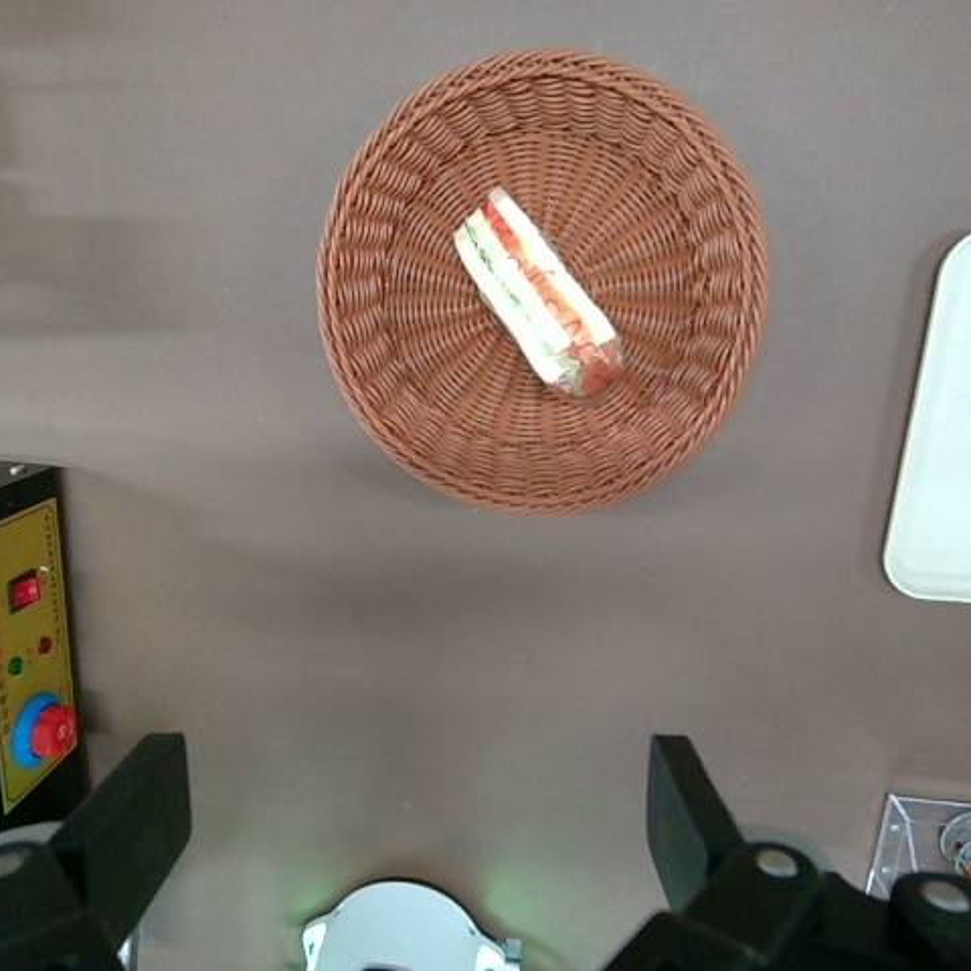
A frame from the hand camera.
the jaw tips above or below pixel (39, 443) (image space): below
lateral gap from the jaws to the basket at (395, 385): left: 49 mm
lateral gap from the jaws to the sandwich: right: 44 mm
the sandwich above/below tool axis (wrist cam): up: 121 mm
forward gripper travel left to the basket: 421 mm
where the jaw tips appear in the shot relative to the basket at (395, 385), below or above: below
